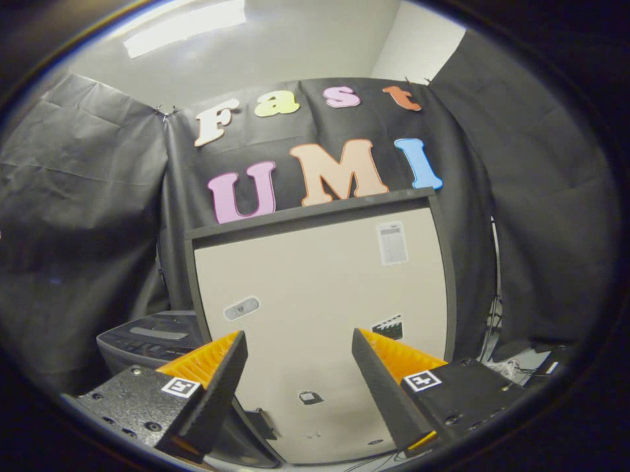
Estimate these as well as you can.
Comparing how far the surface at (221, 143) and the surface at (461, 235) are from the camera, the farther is the surface at (221, 143).
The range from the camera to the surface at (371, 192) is 27.9 inches.
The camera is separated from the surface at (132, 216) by 23.8 inches.
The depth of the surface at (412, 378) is 2.6 inches.
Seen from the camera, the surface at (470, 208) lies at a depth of 27.1 inches.
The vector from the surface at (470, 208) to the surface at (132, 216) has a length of 51.9 inches.
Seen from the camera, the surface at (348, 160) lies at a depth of 28.9 inches.
